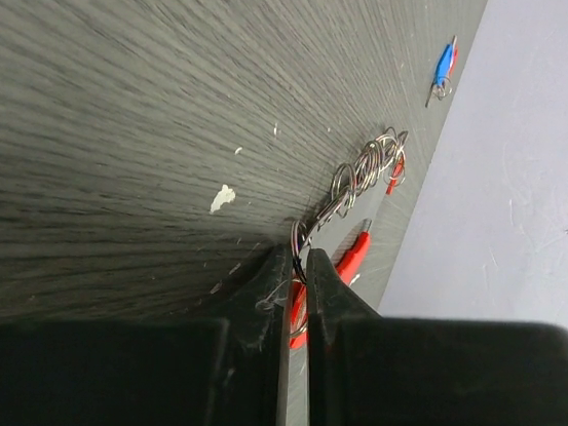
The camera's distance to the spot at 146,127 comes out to 73mm.
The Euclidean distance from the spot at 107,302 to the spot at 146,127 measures 34mm.
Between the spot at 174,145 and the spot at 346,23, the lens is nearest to the spot at 174,145.
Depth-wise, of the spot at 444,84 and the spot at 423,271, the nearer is the spot at 444,84.
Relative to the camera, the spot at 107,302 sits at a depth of 79mm.
